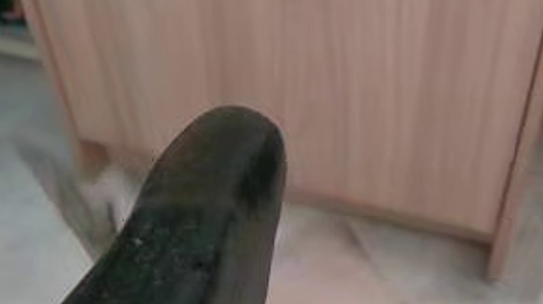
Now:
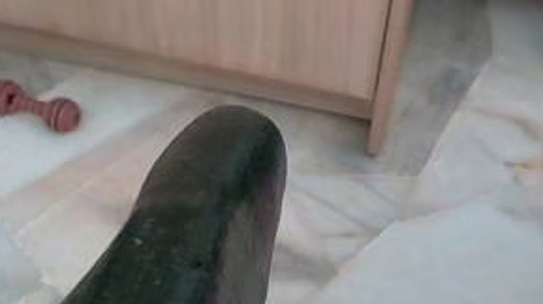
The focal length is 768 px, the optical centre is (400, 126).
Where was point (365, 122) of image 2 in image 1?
[485, 246]
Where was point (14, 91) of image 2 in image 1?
hidden
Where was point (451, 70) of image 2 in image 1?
out of view
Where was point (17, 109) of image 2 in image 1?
hidden
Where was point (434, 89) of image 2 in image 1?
out of view
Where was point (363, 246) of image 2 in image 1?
out of view
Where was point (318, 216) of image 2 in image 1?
out of view
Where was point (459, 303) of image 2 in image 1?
out of view
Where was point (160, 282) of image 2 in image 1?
on the gripper
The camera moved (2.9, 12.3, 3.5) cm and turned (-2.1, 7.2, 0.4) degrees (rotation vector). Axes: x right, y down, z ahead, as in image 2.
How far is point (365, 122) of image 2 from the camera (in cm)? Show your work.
Match in image 1: (485, 246)
Lens distortion: small
Corrected for the turn = (485, 246) rotated by (2.1, -7.2, -0.4) degrees = (389, 216)
Parallax in y = 216 - 122 = 94 px
Pixels from centre = 216 - 126 = 90 px
Depth = (focal length · move down - pixels from centre · move ahead) / parallax = (768 · 12.3 - 90 · 3.5) / 94 = (9446.4 - 315) / 94 = 9131.4 / 94 = 97.1 cm
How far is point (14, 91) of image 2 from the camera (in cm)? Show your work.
Match in image 1: hidden, so can't triangulate
Depth ≈ 88.2 cm
